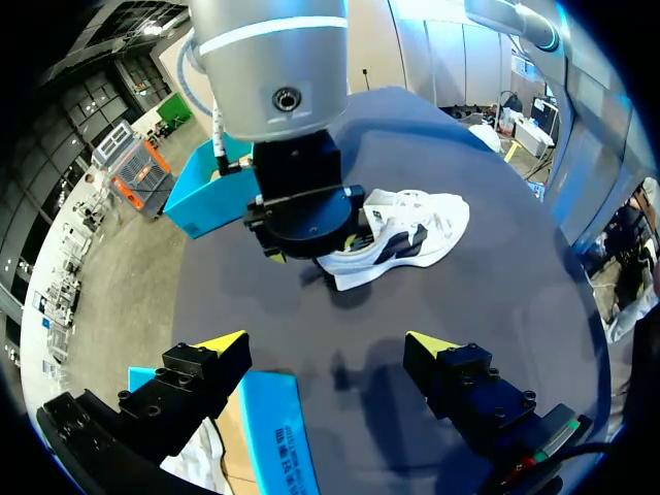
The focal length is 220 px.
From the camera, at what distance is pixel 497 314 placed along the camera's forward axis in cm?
26.8

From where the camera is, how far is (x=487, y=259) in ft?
1.05

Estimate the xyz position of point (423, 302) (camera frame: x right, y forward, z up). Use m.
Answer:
(0.153, 0.321, -0.080)

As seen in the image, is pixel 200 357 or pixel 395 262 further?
pixel 395 262

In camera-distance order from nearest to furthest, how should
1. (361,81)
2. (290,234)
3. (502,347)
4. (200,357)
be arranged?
(200,357) < (290,234) < (502,347) < (361,81)

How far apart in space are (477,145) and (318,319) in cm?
63.7

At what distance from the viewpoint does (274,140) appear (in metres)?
0.12

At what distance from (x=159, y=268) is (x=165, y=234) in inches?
21.22

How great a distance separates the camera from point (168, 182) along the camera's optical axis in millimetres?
2441

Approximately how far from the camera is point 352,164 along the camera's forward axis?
0.55m

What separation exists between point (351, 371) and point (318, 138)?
308mm

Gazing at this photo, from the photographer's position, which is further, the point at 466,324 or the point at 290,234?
the point at 466,324

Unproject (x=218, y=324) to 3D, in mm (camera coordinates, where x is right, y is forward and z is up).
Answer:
(-232, 401, -151)

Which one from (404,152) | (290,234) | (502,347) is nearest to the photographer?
(290,234)

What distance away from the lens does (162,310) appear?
1.53m

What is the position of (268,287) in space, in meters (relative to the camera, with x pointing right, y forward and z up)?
(-0.117, 0.416, -0.068)

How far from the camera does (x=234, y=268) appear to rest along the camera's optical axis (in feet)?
1.53

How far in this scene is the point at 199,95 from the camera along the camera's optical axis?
67.01 inches

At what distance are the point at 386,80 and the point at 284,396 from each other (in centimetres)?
240.6

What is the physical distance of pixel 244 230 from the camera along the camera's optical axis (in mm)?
524

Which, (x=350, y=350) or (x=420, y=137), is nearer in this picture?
(x=350, y=350)

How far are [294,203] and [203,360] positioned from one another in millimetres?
132

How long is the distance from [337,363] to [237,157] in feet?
2.63
